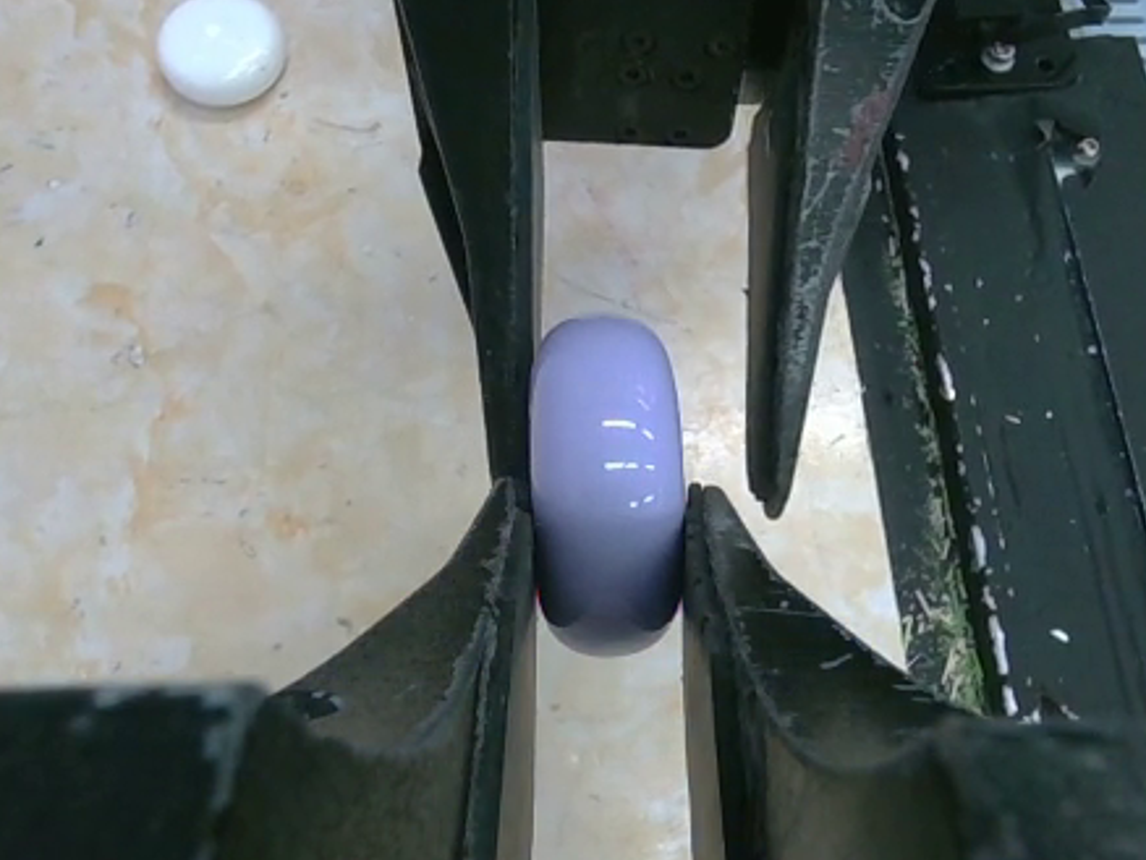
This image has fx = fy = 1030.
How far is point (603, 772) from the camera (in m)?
0.326
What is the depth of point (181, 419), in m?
0.362
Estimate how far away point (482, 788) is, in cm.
8.0
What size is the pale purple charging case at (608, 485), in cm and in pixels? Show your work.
Physical span ≈ 4.7 cm
Edges: (600, 314), (616, 653)
Span in pixels = sqrt((616 - 600)^2 + (653 - 314)^2) = 339 px
